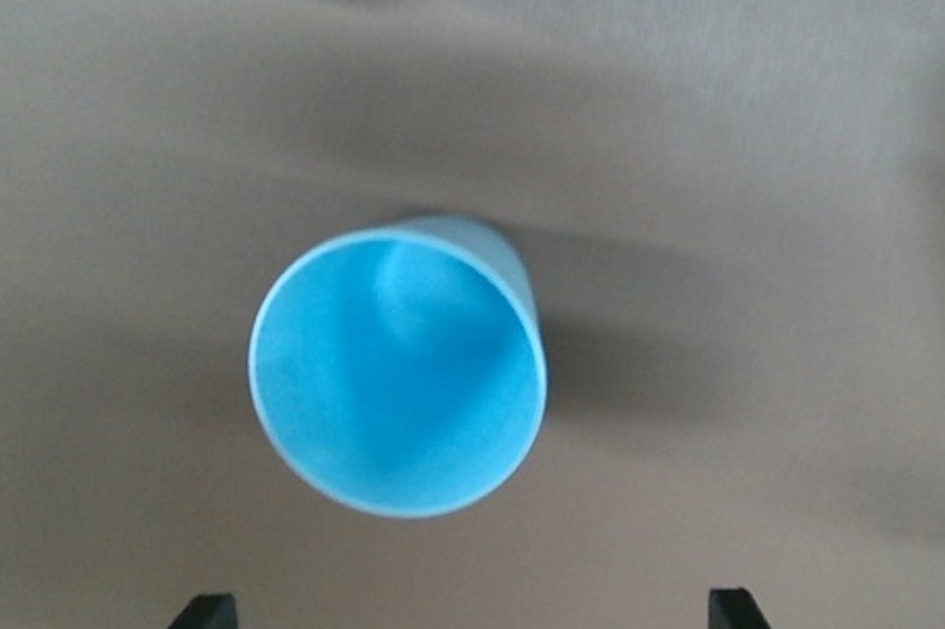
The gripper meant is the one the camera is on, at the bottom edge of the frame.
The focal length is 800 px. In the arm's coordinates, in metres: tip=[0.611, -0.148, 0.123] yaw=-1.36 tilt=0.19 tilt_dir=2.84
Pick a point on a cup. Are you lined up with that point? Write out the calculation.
Cup: at (397, 368)
Where the gripper would land: (499, 500)
Error right in the picture ≈ -0.043 m
Error up in the picture ≈ 0.009 m
Picture right, in the arm's axes = (cos(yaw), sin(yaw)) = (cos(-1.36), sin(-1.36)) = (0.209, -0.978)
Picture up, in the arm's axes = (-sin(yaw), cos(yaw)) = (0.978, 0.209)
Move = error right × picture right + error up × picture up = -0.043 × (0.209, -0.978) + 0.009 × (0.978, 0.209) = (0.000, 0.044) m
Target = tip + move = (0.611, -0.148) + (0.000, 0.044) = (0.611, -0.104) m
Distance to move = √(0.000² + 0.044²) = 0.044 m
Lined up (within 0.02 m)? 0.044 ≥ 0.02, so no
